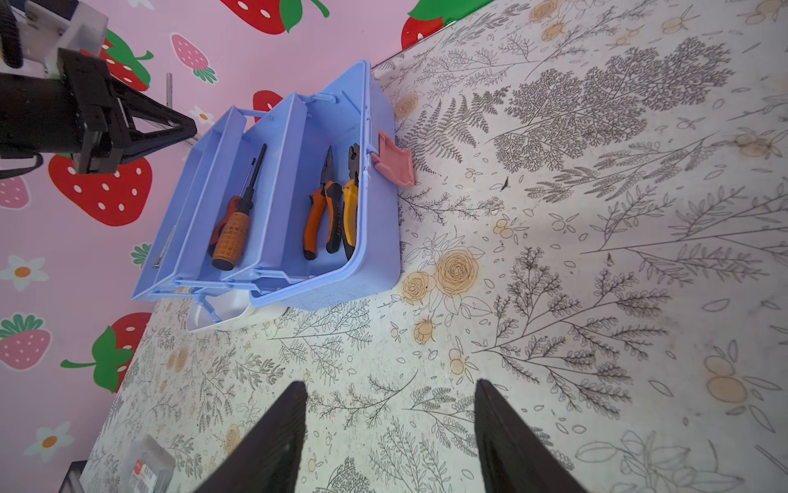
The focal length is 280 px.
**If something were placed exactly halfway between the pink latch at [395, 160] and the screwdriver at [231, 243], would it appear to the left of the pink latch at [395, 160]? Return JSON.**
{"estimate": "yes"}

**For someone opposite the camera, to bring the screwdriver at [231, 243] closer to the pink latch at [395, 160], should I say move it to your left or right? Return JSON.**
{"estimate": "left"}

